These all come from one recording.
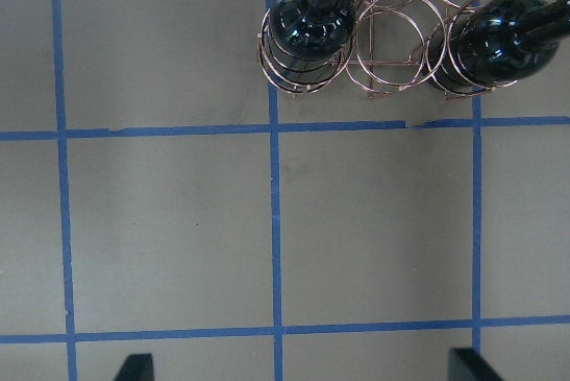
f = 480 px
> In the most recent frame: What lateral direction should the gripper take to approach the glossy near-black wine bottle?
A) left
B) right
B
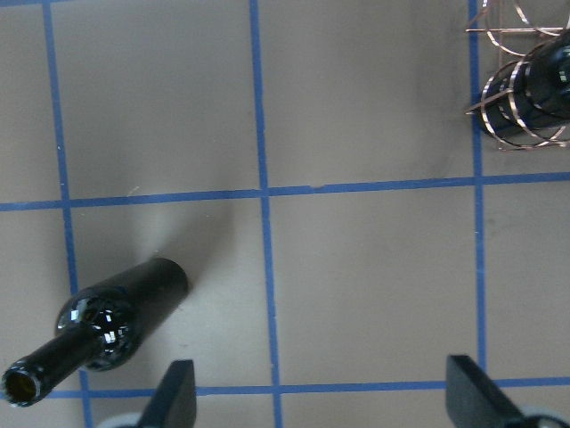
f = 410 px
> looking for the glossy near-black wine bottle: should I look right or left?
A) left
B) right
A
